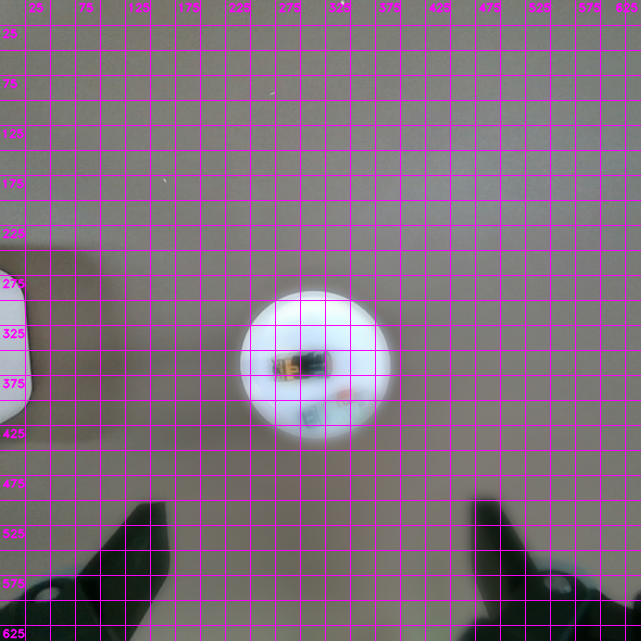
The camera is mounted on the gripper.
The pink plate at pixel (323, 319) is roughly 18.5 cm across.
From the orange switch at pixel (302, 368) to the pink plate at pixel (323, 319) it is 6.7 cm.
